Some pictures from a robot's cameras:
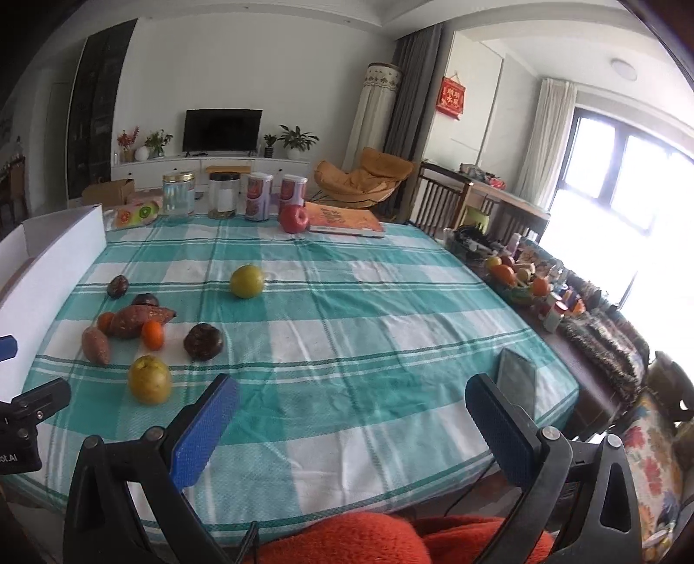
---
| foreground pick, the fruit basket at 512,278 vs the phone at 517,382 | The phone |
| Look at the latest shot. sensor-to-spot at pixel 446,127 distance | 2.130 metres |
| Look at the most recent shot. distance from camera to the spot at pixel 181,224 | 0.540 metres |
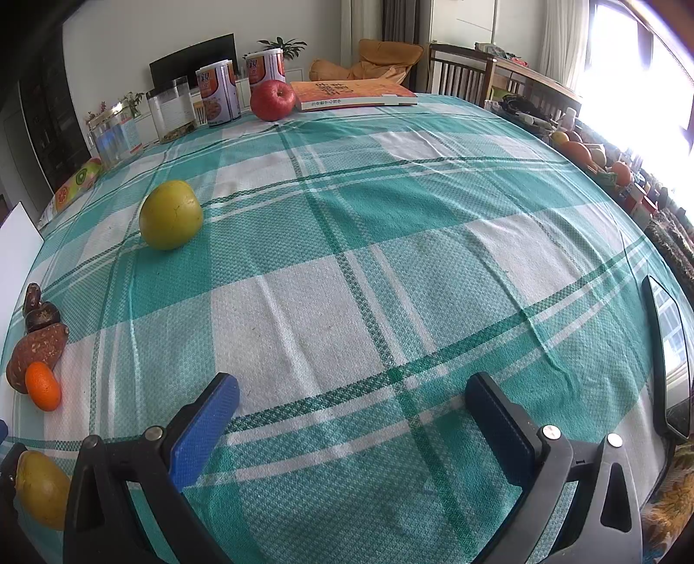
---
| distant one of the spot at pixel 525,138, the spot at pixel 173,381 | The spot at pixel 525,138 |
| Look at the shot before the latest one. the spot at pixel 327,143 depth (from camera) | 2.652 metres |
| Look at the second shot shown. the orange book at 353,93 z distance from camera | 0.344 metres |
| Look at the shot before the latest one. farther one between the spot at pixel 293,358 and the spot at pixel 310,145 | The spot at pixel 310,145 |
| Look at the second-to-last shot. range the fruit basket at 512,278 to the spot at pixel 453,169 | 2.220 metres |
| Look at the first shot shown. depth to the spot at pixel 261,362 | 0.287 metres |
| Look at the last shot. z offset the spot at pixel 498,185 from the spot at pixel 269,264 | 0.059 metres |
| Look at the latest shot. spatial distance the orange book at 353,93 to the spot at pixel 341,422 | 0.457 metres |
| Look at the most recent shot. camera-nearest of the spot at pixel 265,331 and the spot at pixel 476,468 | The spot at pixel 476,468 |
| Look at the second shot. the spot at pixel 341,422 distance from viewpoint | 0.101 metres |
